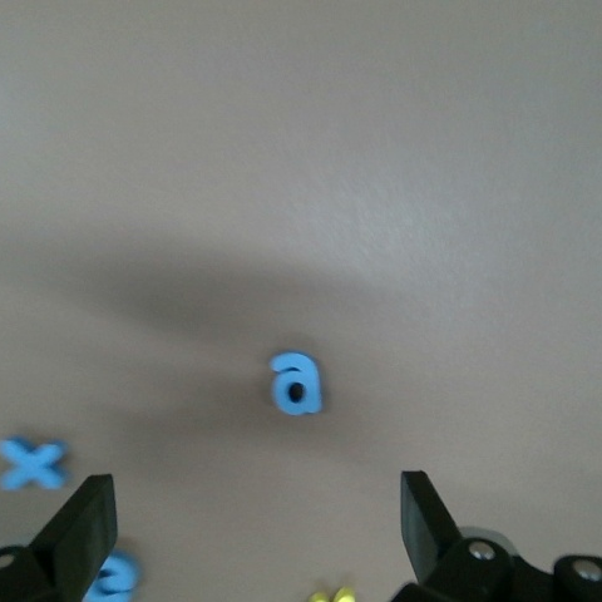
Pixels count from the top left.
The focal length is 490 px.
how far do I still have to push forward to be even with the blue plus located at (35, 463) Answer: 10.5 cm
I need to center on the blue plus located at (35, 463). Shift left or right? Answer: left
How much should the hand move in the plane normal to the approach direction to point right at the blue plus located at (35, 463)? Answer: 13.2 cm left, 4.3 cm down
